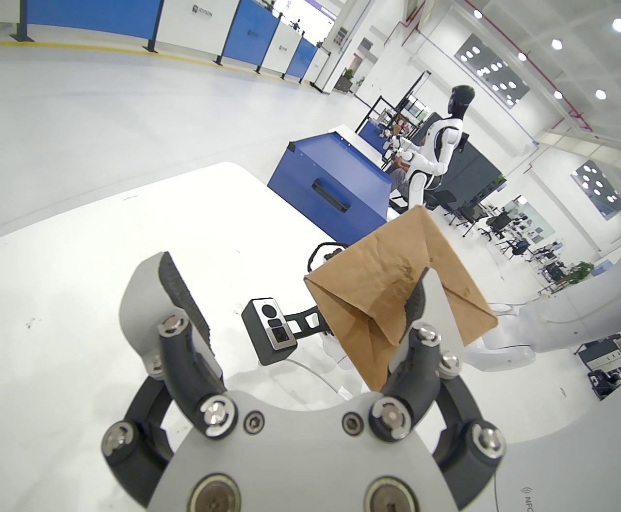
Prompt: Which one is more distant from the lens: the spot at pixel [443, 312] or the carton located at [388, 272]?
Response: The carton located at [388, 272], by depth.

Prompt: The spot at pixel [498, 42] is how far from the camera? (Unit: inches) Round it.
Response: It's about 168 in away.

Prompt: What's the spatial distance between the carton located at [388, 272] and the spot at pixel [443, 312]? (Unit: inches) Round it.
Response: That's roughly 2 in.

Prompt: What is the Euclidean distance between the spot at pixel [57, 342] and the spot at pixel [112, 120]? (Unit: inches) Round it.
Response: That's roughly 78 in.

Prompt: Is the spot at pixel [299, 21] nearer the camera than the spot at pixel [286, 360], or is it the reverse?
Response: Closer: the spot at pixel [286, 360]

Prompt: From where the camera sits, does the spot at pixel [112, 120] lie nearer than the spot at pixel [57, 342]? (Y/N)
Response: N

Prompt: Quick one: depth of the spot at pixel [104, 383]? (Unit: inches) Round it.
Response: Maybe 10 in.

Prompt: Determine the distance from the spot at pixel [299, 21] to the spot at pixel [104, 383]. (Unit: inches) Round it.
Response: Looks like 253 in.

